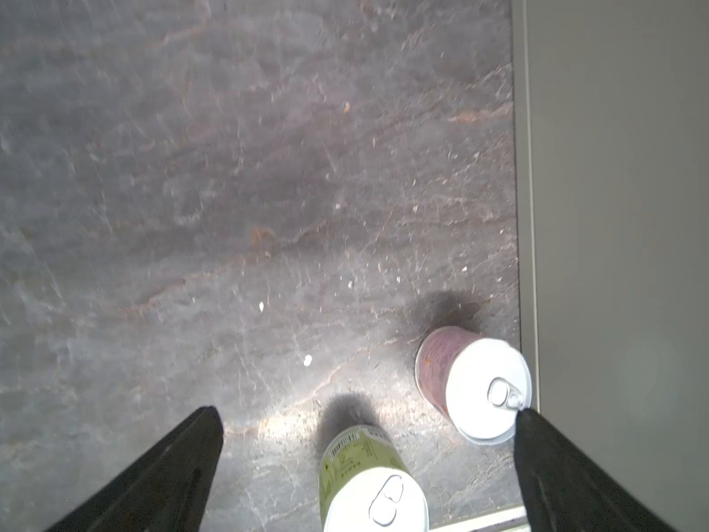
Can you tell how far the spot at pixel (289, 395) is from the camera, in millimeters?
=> The camera is 308 millimeters from the spot at pixel (289, 395).
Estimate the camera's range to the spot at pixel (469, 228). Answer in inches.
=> Maybe 13 inches.
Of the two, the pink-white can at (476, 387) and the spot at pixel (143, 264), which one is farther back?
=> The spot at pixel (143, 264), by depth.
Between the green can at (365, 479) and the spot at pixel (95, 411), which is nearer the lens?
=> The green can at (365, 479) sits closer.
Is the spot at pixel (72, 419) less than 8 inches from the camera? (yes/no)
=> No
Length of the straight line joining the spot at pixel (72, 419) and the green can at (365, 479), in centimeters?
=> It's about 27 centimeters.
